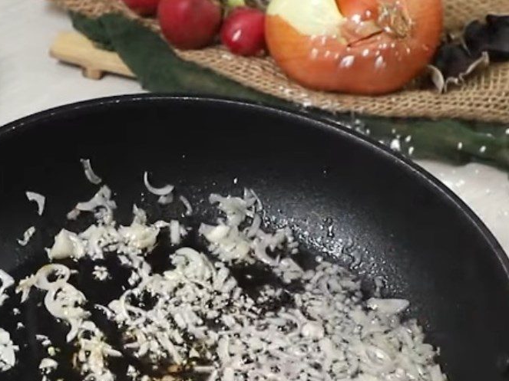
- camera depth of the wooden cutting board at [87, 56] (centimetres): 77.5
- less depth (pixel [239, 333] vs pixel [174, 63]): pixel [239, 333]
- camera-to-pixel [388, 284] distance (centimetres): 65.3
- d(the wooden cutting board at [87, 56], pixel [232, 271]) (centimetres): 18.9
